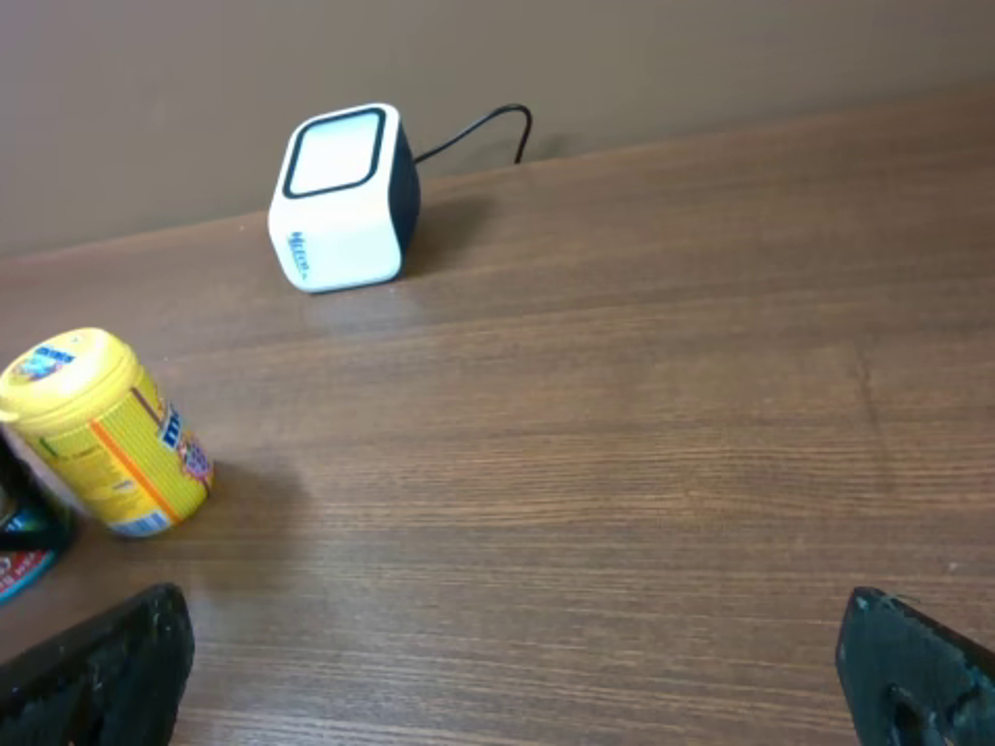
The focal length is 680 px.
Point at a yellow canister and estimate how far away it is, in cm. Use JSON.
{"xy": [81, 405], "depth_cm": 27.8}
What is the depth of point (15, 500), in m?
0.31
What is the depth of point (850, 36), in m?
0.50
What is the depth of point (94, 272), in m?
0.63
